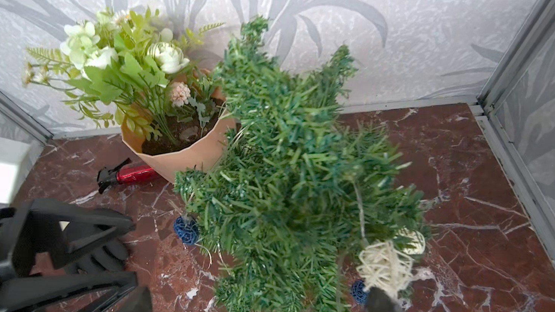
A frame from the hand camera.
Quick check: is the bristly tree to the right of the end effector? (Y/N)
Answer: Y
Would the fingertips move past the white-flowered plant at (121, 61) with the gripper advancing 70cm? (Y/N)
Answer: Y
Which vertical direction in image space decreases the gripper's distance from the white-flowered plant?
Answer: Up
